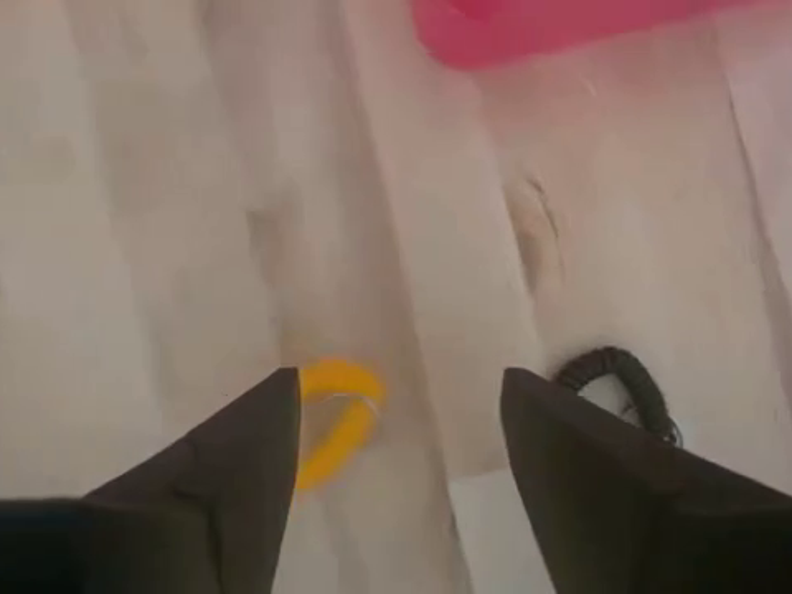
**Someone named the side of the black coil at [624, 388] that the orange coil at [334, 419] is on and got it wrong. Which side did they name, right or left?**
Right

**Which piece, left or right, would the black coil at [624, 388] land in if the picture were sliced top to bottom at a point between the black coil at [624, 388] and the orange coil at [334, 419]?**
Right

